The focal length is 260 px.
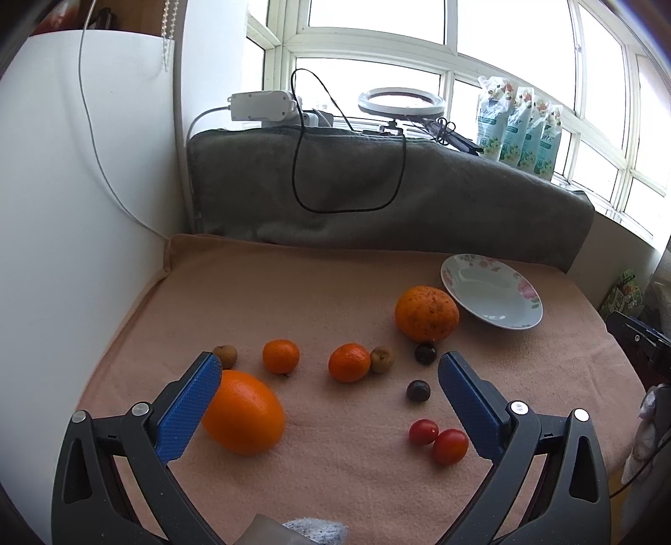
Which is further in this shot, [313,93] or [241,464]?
[313,93]

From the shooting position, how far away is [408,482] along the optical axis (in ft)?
0.506

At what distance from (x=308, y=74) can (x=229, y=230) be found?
91.8 centimetres

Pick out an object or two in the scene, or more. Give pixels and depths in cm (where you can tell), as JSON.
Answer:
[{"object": "big rough orange", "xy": [427, 313], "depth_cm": 25.7}, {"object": "white wall", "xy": [63, 210]}, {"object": "grey blanket", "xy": [378, 201], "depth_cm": 36.9}, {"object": "smooth orange", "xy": [243, 413], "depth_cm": 15.6}]

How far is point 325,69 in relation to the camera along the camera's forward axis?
0.843 meters

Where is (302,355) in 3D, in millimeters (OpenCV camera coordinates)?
(-30, 82, 267)

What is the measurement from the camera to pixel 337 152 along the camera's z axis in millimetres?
325

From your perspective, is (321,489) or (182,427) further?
(321,489)

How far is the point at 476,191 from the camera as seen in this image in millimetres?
347

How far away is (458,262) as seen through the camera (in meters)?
0.389

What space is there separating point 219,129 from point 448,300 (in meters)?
0.425

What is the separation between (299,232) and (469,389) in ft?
1.191

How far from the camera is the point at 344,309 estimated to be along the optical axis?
0.327 meters

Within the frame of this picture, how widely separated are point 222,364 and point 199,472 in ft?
0.372

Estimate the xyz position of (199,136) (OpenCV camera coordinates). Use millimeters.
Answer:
(-209, -227, 328)

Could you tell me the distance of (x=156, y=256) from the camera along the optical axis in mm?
333

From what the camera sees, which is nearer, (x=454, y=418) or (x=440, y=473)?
(x=440, y=473)

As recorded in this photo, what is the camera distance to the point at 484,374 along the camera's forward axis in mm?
245
